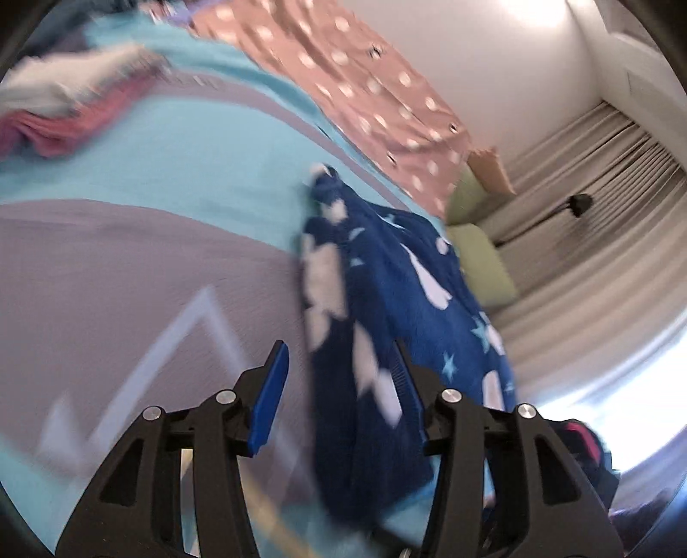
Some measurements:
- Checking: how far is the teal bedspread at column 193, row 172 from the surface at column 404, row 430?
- About 22.5 cm apart.
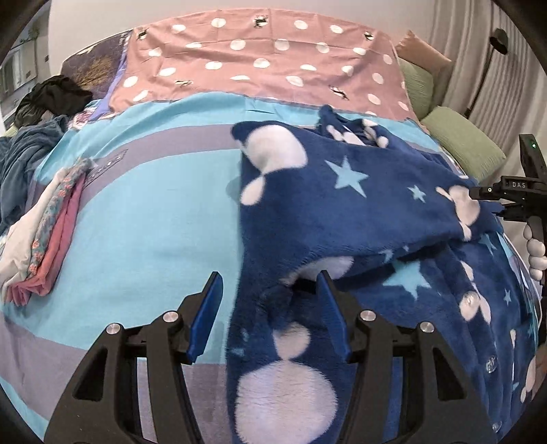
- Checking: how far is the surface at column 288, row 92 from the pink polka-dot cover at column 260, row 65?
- About 23.8 cm apart.
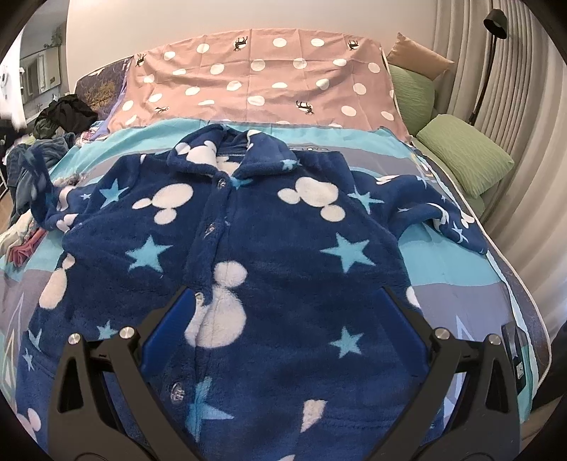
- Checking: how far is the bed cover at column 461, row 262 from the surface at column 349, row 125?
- About 66.7 cm apart.
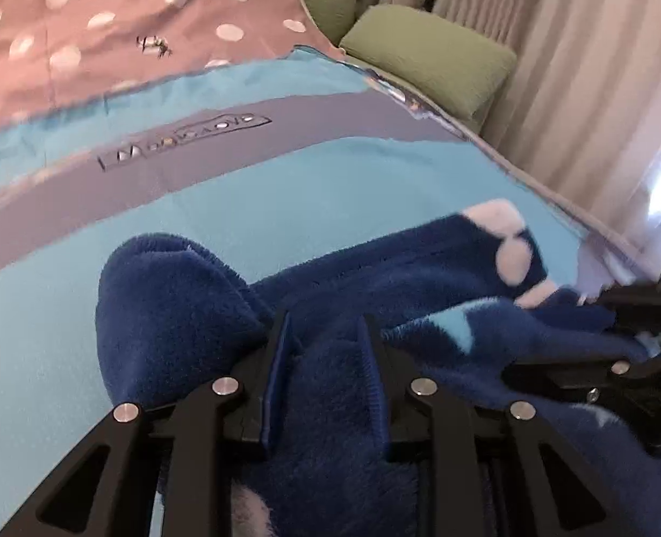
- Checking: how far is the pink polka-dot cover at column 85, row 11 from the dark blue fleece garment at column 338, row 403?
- About 89.5 cm apart.
